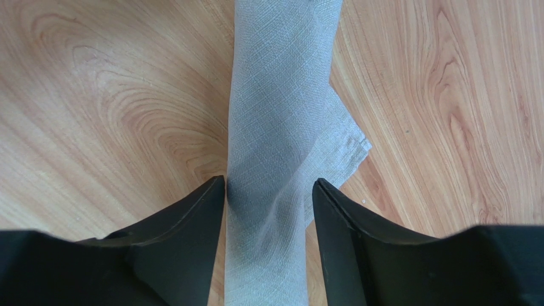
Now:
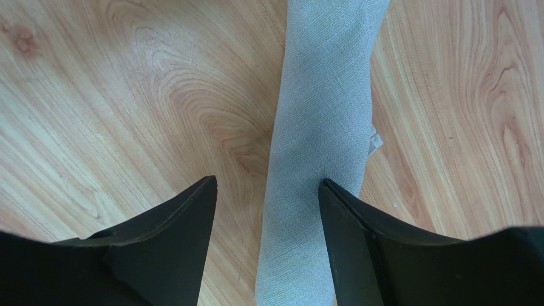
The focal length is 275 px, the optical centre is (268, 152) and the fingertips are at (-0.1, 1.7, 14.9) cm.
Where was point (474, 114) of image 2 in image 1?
[425, 107]
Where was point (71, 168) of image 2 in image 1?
[8, 214]
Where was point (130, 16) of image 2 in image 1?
[63, 34]
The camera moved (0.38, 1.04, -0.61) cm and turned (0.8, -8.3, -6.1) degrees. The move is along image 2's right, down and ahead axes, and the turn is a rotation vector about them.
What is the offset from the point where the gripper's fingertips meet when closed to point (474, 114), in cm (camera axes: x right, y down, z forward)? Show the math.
In image 1: (425, 107)
Lens distortion: small, but there's too little parallax to triangulate reliably
Depth by eye ~ 20.2 cm
Right of the camera ~ 15.3 cm
Down from the camera ~ -2.8 cm
Offset = (right, down, depth) - fingertips = (15.3, -2.8, 20.2) - (-0.1, 1.7, 14.9) = (15.4, -4.5, 5.3) cm
Would closing now pinch that exact spot? no
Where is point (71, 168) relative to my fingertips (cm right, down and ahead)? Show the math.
In image 1: (8, 214)
Lens distortion: small
With the camera's turn undone = (8, 214) rotated by (-0.8, 8.3, 6.1) degrees = (70, 188)
Shift in y = 188 - 168 = 20 px
Pixels from centre = 188 - 152 = 36 px
Depth = (focal length * move down - pixels from centre * move ahead) / shift = (275 * 1.04 - 36 * (-0.61)) / 20 = (286 - (-21.96)) / 20 = 307.96 / 20 = 15.4 cm
Right of the camera ~ -11.2 cm
Down from the camera ~ 0.9 cm
Offset = (right, down, depth) - fingertips = (-11.2, 0.9, 15.4) - (-0.1, 1.7, 14.9) = (-11.1, -0.8, 0.5) cm
Would closing now pinch that exact spot? no
